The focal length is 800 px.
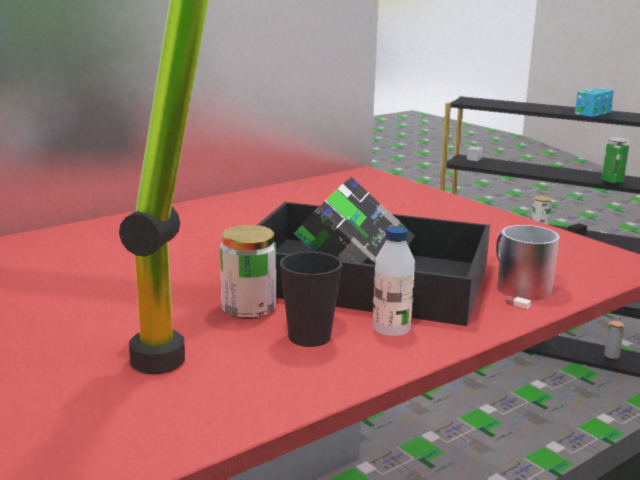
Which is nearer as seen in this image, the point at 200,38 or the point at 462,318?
the point at 200,38

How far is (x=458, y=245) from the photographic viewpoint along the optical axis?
55.53 inches

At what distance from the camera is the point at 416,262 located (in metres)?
1.410

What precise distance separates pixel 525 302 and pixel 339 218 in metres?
0.317

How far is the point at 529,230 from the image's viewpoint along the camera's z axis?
1321 millimetres

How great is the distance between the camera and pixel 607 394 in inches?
107.16

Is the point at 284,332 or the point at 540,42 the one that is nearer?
the point at 284,332

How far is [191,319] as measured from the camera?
3.887ft

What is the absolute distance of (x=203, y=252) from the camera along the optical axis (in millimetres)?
1444

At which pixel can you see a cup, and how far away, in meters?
(310, 296), 1.074 meters

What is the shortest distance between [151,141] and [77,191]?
2.275ft

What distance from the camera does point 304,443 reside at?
3.077 ft

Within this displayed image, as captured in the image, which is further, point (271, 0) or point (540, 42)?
point (540, 42)

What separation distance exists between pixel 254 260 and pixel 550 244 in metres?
0.464

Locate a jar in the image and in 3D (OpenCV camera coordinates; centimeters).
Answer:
(248, 271), at (-10.4, 4.6, 115.7)

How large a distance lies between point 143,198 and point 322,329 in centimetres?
31.1

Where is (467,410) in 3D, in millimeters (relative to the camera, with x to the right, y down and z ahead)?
(482, 558, 2610)

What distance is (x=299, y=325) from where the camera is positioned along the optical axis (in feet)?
3.602

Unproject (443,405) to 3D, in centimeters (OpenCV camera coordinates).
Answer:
(40.8, 54.7, 263.6)
